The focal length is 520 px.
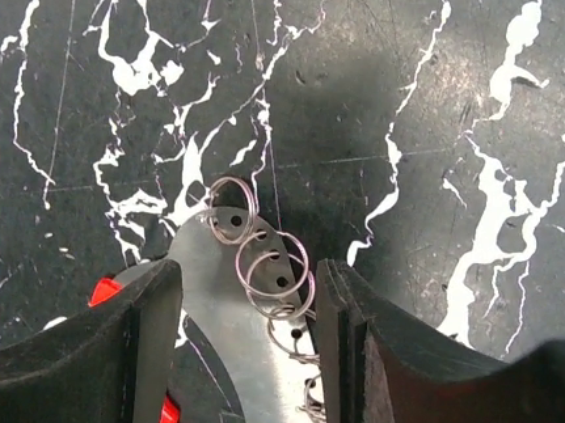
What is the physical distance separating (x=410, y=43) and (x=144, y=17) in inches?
3.39

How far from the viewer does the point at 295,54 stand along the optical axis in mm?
164

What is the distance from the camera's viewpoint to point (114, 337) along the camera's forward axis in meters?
0.09

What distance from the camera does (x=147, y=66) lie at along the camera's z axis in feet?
0.56

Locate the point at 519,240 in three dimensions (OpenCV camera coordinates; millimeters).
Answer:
(76, 9, 167)

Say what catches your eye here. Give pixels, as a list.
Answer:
- keyring [310, 291]

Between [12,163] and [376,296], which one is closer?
[376,296]

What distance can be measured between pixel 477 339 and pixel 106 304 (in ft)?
0.42

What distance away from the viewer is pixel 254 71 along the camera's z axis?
16.7 cm

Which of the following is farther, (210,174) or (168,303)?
(210,174)

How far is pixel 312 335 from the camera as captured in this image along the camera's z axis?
0.608 ft

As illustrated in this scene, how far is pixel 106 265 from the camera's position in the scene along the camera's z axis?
19.2cm

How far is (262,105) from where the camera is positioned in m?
0.17

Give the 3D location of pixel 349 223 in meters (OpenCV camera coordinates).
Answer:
(0.022, 0.004, 0.174)

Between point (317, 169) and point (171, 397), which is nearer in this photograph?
point (317, 169)

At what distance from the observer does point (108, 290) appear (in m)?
0.19

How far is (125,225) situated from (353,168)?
8.5 centimetres

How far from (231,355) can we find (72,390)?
0.13 m
